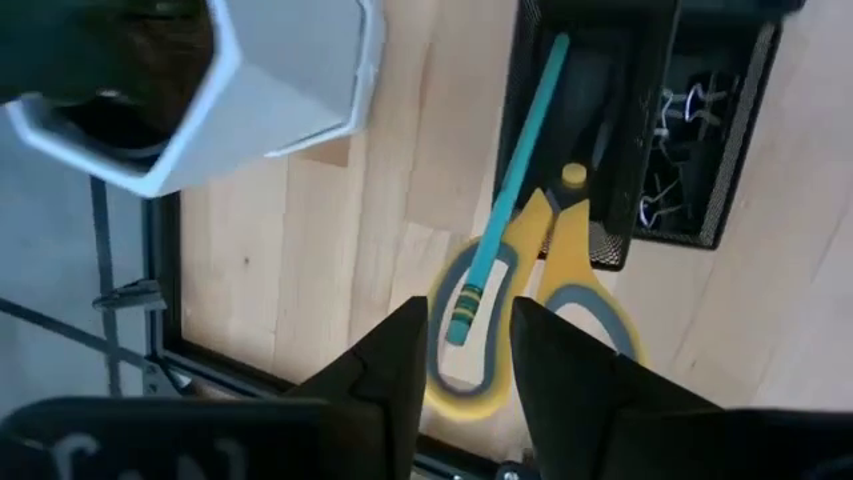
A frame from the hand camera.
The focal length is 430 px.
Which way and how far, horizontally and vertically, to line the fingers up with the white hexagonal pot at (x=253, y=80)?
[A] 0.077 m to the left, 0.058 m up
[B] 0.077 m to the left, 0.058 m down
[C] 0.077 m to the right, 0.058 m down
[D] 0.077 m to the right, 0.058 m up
A
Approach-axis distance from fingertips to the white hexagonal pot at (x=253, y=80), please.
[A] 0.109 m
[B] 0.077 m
B
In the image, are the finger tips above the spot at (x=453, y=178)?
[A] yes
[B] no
B
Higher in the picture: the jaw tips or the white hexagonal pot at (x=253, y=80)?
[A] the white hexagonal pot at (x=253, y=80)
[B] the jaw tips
A
